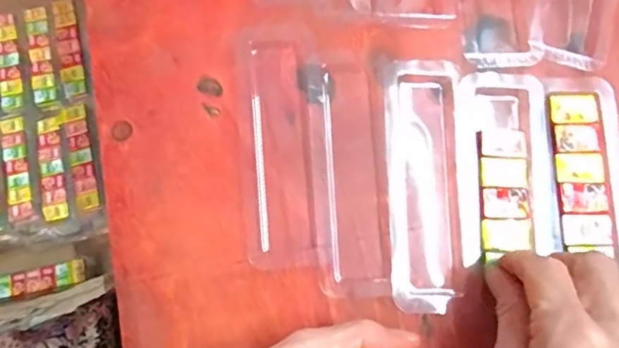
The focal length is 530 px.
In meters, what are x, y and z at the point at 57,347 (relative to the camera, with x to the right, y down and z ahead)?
(-0.194, 0.134, 0.405)

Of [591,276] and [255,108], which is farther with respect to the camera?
[255,108]

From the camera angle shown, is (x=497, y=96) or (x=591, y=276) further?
(x=497, y=96)

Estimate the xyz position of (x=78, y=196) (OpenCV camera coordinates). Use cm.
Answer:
(-25.3, 2.4, 57.6)

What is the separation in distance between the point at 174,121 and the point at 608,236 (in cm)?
24.7

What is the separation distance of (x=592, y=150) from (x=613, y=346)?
0.128 m

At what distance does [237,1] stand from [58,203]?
0.381 meters

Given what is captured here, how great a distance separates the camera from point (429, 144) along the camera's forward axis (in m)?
0.296

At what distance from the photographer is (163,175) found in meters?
0.296

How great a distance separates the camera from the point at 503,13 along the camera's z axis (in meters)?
0.308

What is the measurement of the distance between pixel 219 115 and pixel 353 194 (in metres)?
0.089

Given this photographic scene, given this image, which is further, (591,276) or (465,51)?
(465,51)

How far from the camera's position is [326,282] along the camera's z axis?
0.922ft

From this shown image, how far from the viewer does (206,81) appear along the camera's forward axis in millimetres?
304

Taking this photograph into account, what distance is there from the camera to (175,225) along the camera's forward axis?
290 mm

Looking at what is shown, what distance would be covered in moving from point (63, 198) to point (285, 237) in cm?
39.3

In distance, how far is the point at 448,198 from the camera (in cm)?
29.0

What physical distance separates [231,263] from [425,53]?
0.162 metres

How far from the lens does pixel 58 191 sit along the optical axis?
585 mm

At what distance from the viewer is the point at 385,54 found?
11.96 inches

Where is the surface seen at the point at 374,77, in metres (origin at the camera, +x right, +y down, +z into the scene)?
(0.038, -0.056, 0.303)
